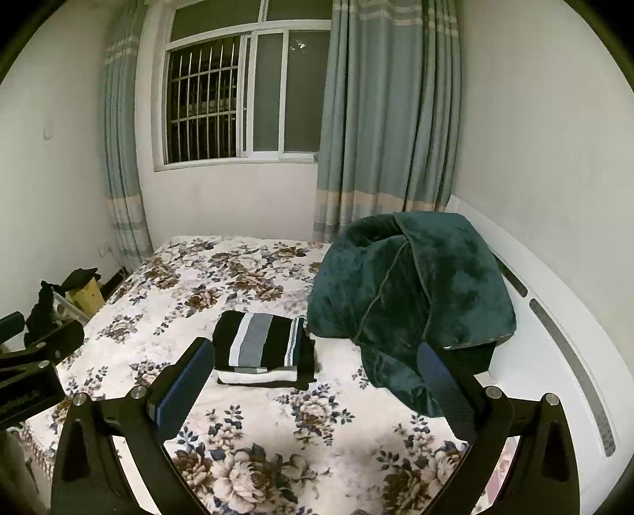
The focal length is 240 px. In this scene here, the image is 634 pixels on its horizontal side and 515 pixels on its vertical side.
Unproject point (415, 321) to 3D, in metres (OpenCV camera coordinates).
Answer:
(0.346, 0.190, 0.796)

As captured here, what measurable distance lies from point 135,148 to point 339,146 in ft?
5.371

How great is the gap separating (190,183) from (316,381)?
1.610m

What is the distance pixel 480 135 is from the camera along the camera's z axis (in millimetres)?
1001

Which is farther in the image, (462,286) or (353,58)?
(353,58)

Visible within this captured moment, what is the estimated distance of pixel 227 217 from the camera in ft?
5.585

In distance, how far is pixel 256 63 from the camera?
1249 mm

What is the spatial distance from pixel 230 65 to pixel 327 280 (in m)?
1.769

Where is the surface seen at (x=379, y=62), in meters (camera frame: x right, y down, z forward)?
(0.372, -1.208, 1.041)

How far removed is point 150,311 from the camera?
0.926 metres

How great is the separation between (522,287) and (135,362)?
1490 mm

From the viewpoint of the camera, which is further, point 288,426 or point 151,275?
point 151,275

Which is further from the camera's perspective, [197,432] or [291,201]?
[291,201]

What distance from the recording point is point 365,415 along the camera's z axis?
2.107 feet

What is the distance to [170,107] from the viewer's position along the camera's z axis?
1.445 meters

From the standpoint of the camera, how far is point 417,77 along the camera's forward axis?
1.046 m

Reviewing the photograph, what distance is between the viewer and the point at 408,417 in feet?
2.053

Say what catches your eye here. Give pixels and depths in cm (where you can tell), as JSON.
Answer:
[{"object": "garment", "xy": [264, 345], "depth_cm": 70.0}, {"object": "white headboard", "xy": [563, 357]}]
